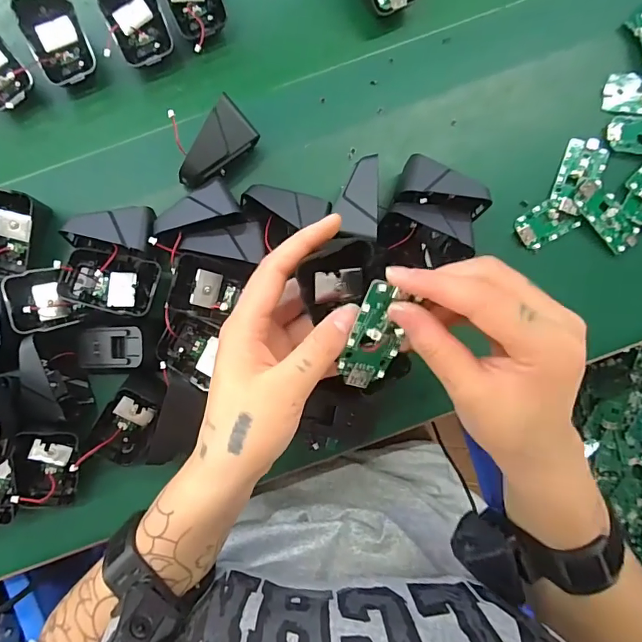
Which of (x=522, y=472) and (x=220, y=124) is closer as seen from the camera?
(x=522, y=472)

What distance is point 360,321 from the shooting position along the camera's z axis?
24.3 cm

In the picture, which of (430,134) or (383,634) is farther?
(430,134)

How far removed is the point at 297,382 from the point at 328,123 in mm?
240

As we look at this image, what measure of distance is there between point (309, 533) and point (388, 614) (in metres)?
0.121

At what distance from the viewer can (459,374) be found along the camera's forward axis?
0.234 metres

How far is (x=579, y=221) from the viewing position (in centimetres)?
38.4

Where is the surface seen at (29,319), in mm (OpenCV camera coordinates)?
(-213, -2, 303)

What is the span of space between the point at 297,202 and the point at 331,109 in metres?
0.100

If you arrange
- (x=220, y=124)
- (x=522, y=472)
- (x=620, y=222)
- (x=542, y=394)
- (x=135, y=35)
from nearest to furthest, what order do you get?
1. (x=542, y=394)
2. (x=522, y=472)
3. (x=220, y=124)
4. (x=135, y=35)
5. (x=620, y=222)

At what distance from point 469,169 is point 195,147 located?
0.224m

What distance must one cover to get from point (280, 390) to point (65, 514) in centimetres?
24.8

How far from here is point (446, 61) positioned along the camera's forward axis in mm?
375

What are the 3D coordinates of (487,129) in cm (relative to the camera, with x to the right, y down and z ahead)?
(13.4, -16.0, 38.2)

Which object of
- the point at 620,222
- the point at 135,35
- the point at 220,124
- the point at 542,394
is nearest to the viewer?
the point at 542,394

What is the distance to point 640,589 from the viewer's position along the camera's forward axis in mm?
317

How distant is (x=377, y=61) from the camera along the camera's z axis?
37.2 cm

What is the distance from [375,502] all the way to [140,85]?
1.387 feet

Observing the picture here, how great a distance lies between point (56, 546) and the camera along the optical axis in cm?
34.4

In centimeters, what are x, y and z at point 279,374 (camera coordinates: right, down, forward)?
(-2.3, 2.7, 23.1)

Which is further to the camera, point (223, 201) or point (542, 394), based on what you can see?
point (223, 201)

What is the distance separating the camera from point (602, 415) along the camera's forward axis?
71.9cm

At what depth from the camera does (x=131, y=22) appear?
0.343 m
